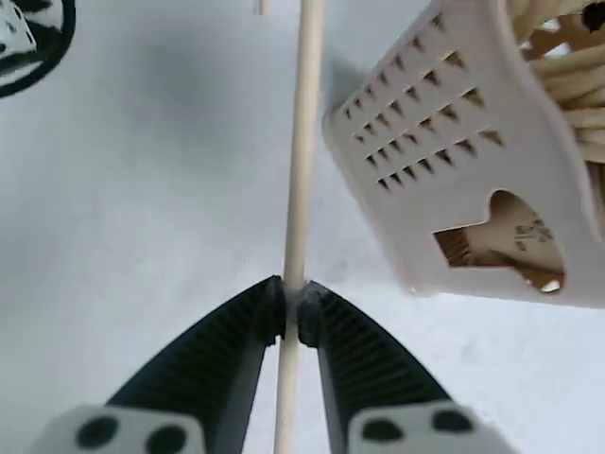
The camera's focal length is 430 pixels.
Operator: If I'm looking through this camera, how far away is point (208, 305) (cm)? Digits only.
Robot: 25.7
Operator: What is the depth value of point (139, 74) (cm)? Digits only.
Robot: 25.6
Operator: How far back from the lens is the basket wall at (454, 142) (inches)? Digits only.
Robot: 7.1
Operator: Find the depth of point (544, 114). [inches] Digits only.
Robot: 5.5
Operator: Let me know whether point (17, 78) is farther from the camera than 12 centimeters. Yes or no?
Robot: yes
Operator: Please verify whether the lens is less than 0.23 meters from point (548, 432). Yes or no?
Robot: no
